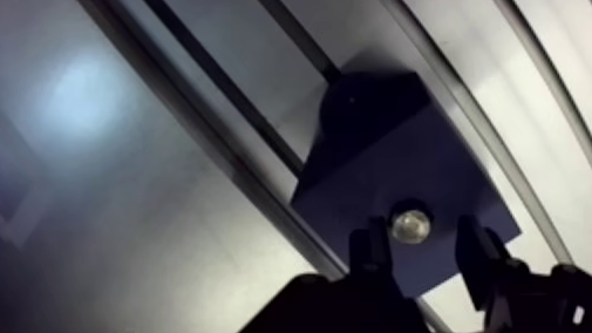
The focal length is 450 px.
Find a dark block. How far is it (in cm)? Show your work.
Location: (390, 156)
Edges: (318, 233), (458, 136)
Span in pixels = √((458 - 318)² + (233 - 136)²) = 170 px
Real span ≈ 7.1 cm
Depth = focal length · real span / span in pixels = 450 · 7.1 / 170 = 18.8 cm
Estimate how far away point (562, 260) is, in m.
0.283
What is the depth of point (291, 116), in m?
0.247
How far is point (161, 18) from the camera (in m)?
0.229
